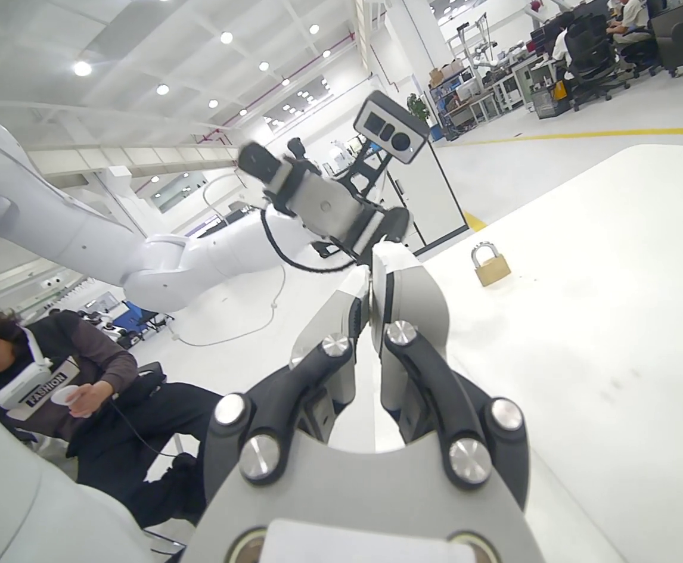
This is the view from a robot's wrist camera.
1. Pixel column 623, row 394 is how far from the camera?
~0.20 meters
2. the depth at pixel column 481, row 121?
~5.40 meters
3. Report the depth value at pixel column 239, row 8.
~3.73 meters
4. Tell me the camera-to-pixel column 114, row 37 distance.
~3.15 meters
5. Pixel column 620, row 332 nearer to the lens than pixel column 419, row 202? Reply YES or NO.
YES
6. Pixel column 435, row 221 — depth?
~2.31 meters
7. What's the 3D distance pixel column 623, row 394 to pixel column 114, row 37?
~5.26 meters
